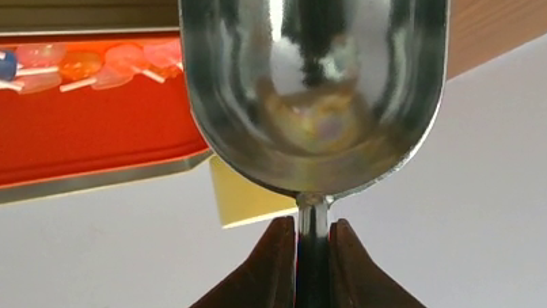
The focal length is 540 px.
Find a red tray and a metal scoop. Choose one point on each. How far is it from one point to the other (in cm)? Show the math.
Red tray: at (23, 137), depth ≈ 28.3 cm
Metal scoop: at (310, 3), depth ≈ 12.4 cm
Offset in the image plane ≈ 15.7 cm
Depth offset = 28.3 - 12.4 = 15.9 cm
Distance = √(offset in the image plane² + depth offset²) = √(15.7² + 15.9²) = 22.3 cm
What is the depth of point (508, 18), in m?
0.421
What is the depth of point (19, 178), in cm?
28.0
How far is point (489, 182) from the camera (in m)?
0.584
